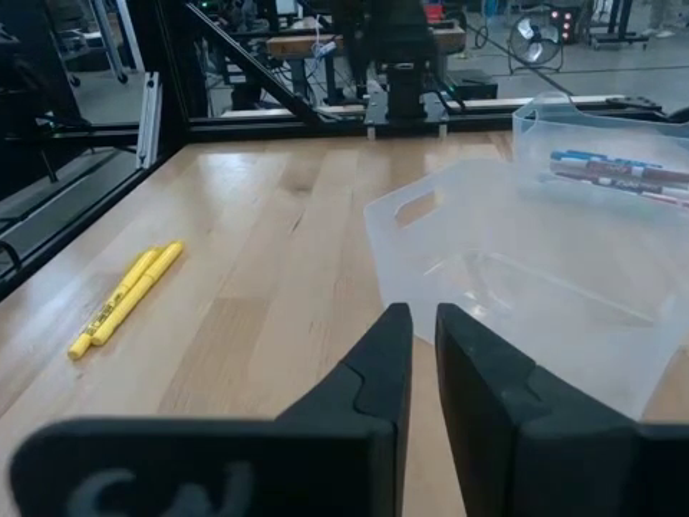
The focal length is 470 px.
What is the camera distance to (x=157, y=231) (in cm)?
50.7

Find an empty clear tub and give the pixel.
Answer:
(566, 273)

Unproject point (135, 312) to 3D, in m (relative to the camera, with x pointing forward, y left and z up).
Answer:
(0.378, 0.163, -0.042)

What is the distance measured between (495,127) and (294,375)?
59.0 centimetres

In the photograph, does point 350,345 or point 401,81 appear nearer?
point 350,345

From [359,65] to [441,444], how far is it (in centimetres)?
55.2

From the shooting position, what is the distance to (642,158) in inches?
16.82

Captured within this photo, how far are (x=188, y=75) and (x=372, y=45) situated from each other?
1.054ft

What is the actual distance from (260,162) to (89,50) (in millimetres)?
414

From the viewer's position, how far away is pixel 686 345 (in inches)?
11.66

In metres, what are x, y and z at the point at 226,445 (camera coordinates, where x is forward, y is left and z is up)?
(0.035, 0.009, -0.014)

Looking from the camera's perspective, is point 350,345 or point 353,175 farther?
point 353,175

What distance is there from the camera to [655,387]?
0.834 feet

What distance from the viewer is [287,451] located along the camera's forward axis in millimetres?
35

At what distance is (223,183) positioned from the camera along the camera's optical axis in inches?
24.57

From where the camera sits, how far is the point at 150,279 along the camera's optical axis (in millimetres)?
401

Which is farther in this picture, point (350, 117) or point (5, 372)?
point (350, 117)

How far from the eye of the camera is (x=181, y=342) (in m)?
0.341
